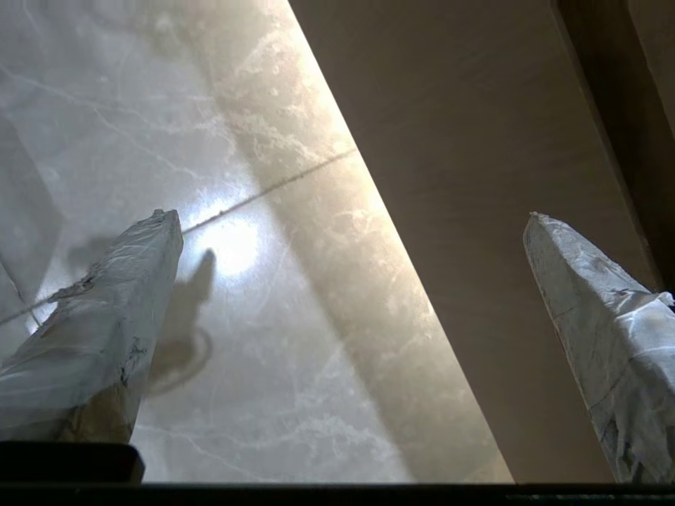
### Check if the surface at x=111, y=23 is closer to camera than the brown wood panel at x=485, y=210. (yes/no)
no

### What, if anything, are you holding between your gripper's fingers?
Nothing

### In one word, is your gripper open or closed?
Open

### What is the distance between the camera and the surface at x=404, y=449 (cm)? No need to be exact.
Estimated at 73 cm.

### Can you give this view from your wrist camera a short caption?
Wrapped gripper fingers above a shiny marbled floor

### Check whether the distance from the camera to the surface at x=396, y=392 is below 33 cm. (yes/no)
no

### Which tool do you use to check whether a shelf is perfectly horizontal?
A spirit level

